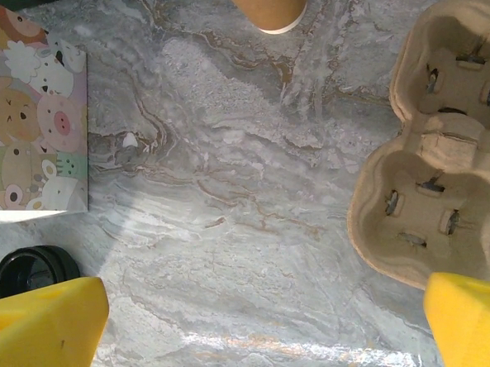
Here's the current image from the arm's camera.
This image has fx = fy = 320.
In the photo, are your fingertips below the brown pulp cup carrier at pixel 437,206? Yes.
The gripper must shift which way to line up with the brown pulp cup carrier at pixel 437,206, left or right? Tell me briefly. Confirmed: right.
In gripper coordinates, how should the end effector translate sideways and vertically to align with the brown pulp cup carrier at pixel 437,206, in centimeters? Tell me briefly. You'd move 14.1 centimetres to the right and 6.6 centimetres down.
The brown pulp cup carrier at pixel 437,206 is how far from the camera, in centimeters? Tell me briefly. Close to 26.0 centimetres.
